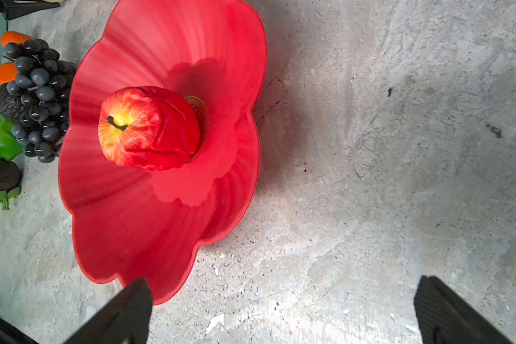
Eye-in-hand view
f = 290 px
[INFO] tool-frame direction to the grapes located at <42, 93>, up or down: down
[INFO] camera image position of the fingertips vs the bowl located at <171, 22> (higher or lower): lower
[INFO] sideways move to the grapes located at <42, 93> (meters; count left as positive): +0.300
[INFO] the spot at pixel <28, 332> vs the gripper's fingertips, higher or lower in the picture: lower
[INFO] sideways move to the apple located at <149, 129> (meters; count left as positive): +0.097
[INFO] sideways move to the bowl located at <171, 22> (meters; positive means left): +0.107
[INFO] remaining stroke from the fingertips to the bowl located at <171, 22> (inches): 9.1
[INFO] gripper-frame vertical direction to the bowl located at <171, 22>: up
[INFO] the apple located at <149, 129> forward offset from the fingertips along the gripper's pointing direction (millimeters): 127
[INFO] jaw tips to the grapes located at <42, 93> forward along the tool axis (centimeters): 27.7
